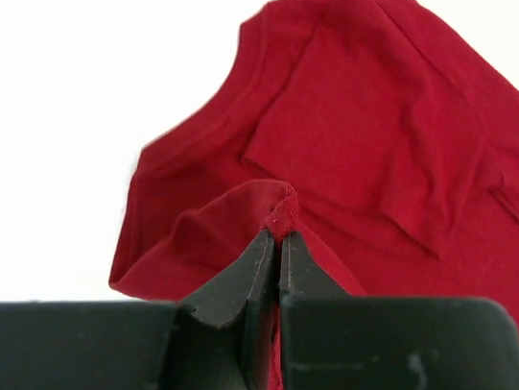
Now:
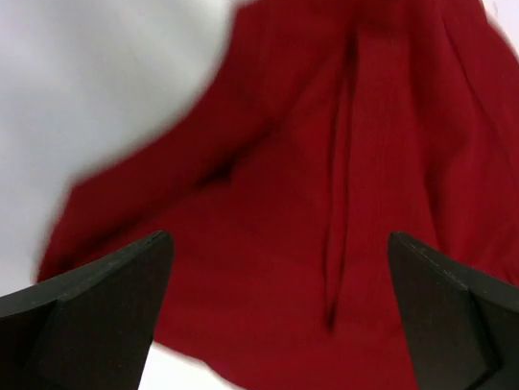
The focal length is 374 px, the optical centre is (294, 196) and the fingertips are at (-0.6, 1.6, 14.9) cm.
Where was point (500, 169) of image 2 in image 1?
[461, 108]
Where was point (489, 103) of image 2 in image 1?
[436, 60]
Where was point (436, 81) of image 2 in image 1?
[388, 48]
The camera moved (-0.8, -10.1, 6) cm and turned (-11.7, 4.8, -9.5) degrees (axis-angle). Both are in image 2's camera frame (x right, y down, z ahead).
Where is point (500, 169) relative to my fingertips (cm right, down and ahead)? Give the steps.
Same point in image 1: (461, 108)
Lens distortion: small
Without the rotation = (461, 108) rotated by (11.7, -4.8, 9.5) degrees = (453, 55)
Disparity in y = 55 - 169 = -114 px
Pixels from centre = 55 - 196 = -141 px
Depth = (focal length × move down - pixels from centre × move ahead) / disparity = (374 × (-10.1) - (-141) × 6) / (-114) = (-3777.4 - (-846)) / (-114) = -2931.4 / (-114) = 25.7 cm
Right of the camera ≈ 14.3 cm
Down from the camera ≈ -1.9 cm
Offset = (right, down, depth) - fingertips = (14.3, -1.9, 25.7) - (-0.6, 1.6, 14.9) = (14.9, -3.5, 10.8) cm
Is that point where the fingertips would close? no
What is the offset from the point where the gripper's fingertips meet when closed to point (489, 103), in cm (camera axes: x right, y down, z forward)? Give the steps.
Same point in image 1: (436, 60)
Lens distortion: small
Without the rotation = (436, 60) rotated by (11.7, -4.8, 9.5) degrees = (441, -3)
Disparity in y = -3 - 103 = -106 px
Pixels from centre = -3 - 196 = -199 px
Depth = (focal length × move down - pixels from centre × move ahead) / disparity = (374 × (-10.1) - (-199) × 6) / (-106) = (-3777.4 - (-1194)) / (-106) = -2583.4 / (-106) = 24.4 cm
Right of the camera ≈ 12.9 cm
Down from the camera ≈ -6.1 cm
Offset = (right, down, depth) - fingertips = (12.9, -6.1, 24.4) - (-0.6, 1.6, 14.9) = (13.5, -7.7, 9.5) cm
Is that point where the fingertips would close? no
